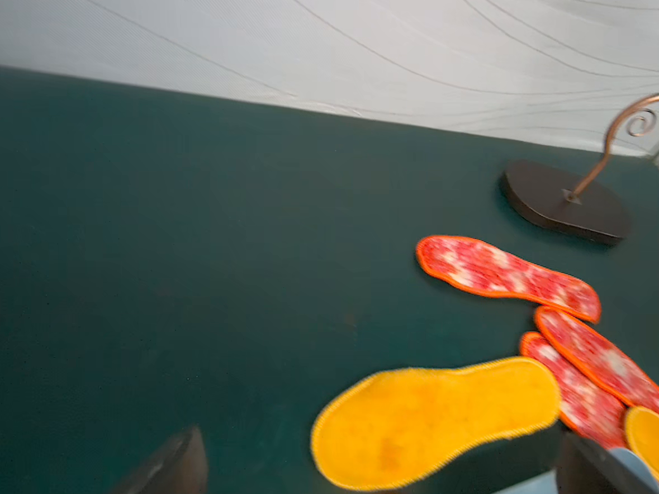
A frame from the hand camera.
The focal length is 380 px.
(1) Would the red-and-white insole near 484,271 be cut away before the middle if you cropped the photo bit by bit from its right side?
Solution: yes
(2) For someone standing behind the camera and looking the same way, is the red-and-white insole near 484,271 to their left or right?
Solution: right
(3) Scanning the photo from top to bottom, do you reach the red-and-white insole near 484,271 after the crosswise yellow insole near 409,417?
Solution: no
